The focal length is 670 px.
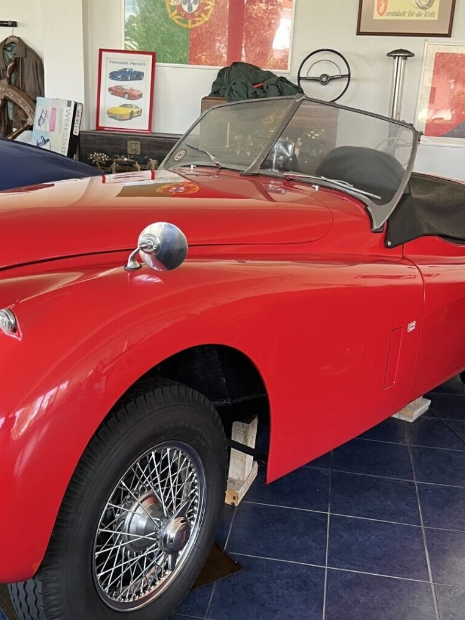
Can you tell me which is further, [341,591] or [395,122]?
[395,122]

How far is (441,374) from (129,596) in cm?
158

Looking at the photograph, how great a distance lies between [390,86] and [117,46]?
2543 millimetres

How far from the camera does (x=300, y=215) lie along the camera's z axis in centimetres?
216

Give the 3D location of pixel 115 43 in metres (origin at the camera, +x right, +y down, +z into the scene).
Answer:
(-1.09, -2.47, 6.47)

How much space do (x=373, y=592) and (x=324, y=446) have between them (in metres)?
0.46

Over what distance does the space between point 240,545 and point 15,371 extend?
117cm

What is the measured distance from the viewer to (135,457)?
1492 millimetres

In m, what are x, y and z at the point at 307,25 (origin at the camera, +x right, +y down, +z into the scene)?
(0.66, -2.50, 6.17)

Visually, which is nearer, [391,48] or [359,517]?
[359,517]

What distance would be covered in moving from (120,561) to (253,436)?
0.66m

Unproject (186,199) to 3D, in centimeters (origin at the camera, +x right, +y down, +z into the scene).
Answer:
(-14, -34, 208)

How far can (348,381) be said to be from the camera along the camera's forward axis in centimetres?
210

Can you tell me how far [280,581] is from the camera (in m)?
1.96

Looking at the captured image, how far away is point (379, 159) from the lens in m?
2.63

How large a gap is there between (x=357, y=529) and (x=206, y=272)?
3.76 ft

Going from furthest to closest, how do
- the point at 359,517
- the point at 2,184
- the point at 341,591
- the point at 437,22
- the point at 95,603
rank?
the point at 437,22, the point at 2,184, the point at 359,517, the point at 341,591, the point at 95,603

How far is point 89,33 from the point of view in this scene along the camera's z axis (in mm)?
6451

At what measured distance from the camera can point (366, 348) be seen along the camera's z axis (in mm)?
2137

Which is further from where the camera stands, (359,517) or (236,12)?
(236,12)

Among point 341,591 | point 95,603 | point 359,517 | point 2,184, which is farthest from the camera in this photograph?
point 2,184

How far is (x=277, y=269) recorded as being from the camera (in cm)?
187

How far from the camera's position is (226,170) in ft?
8.64
